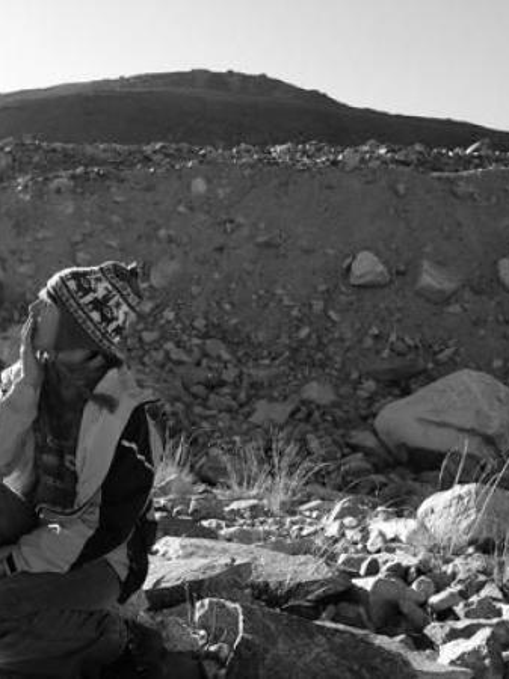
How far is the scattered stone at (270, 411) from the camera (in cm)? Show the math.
Endpoints: (251, 413), (293, 413)
Physical span ≈ 33.9 cm
Apparent span = 293 - 251 = 42 px
Focal length ≈ 970 px
Distance = focal length · physical span / apparent span = 970 · 33.9 / 42 = 782.9 cm
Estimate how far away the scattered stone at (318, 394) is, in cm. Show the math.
Endpoints: (300, 391), (337, 396)
Physical span ≈ 30.1 cm
Apparent span = √((337 - 300)² + (396 - 391)²) = 37 px
Distance = focal length · physical span / apparent span = 970 · 30.1 / 37 = 789.1 cm
